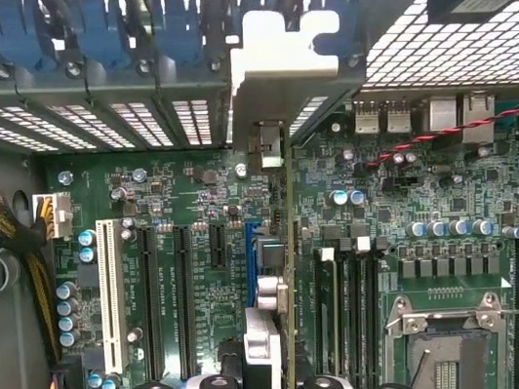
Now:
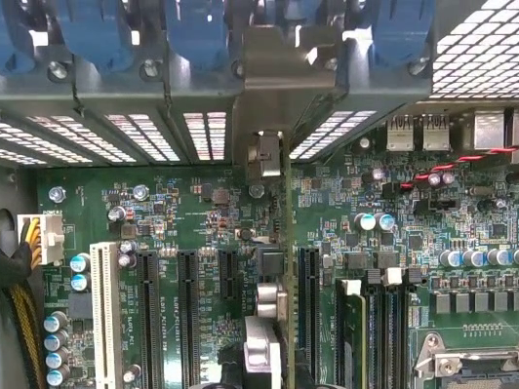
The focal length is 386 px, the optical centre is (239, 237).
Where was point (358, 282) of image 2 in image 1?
[331, 249]
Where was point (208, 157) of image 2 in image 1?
[197, 142]
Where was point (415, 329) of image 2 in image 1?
[385, 292]
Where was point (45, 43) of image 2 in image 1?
[63, 48]
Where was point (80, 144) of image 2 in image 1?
[87, 131]
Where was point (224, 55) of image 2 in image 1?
[201, 55]
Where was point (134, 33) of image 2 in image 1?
[131, 39]
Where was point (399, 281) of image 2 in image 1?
[368, 248]
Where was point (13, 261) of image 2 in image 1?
[32, 231]
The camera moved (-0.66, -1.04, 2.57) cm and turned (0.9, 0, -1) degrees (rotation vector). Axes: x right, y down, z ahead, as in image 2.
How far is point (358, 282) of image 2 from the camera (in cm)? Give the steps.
In image 1: (331, 249)
Lens distortion: small
With the camera's turn undone = (331, 249) rotated by (-0.9, 0, 1) degrees = (331, 257)
Disparity in x = 331 − 358 = -27 px
Pixels from centre = 331 − 239 = 92 px
Depth = (focal length × move right − pixels from centre × move ahead) ÷ disparity = (386 × (-0.66) − 92 × 2.57) ÷ (-27) = (-254.76 − 236.44) ÷ (-27) = -491.2 ÷ (-27) = 18.2 cm
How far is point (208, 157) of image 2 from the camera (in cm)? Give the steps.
In image 1: (197, 142)
Lens distortion: small
With the camera's turn undone = (197, 142) rotated by (-0.9, 0, 1) degrees = (199, 148)
Disparity in x = 199 − 208 = -9 px, too small to triangulate
Depth by eye ≈ 17.3 cm
